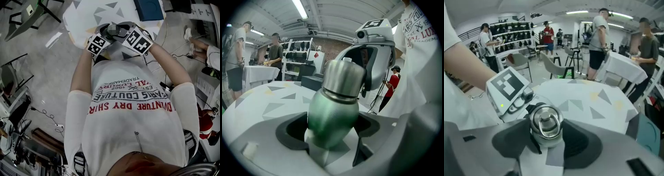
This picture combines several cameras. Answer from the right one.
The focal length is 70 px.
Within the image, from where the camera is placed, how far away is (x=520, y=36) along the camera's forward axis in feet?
7.311

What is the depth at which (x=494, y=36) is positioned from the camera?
1510 mm

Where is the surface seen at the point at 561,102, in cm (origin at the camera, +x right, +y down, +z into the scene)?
(3.3, 6.1, 28.9)

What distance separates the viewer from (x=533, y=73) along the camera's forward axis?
6.739 feet

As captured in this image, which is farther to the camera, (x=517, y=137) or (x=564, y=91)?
(x=564, y=91)

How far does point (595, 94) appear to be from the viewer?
314mm

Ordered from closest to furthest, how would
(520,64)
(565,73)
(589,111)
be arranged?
(589,111) < (565,73) < (520,64)

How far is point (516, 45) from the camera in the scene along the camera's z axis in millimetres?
2388

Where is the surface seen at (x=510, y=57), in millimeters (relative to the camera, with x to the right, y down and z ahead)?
(-780, -561, 990)

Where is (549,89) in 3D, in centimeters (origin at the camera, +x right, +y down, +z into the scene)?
(-2.6, 0.8, 35.4)

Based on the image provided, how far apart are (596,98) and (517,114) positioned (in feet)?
1.062

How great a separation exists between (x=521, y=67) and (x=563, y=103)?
4.874 ft

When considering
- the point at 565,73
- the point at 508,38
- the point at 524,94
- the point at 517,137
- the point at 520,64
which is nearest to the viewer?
the point at 517,137

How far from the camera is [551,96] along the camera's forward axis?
12.51 inches

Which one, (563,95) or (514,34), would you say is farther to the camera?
(514,34)

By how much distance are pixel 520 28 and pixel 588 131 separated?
11.803 feet

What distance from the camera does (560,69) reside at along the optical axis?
31.16 inches

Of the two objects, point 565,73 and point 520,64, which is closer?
point 565,73

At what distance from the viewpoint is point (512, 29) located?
1872mm

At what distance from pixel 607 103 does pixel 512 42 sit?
10.830 ft

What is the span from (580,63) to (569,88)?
266.7 centimetres

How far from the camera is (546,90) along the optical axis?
1.158 ft

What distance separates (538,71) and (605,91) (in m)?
2.021
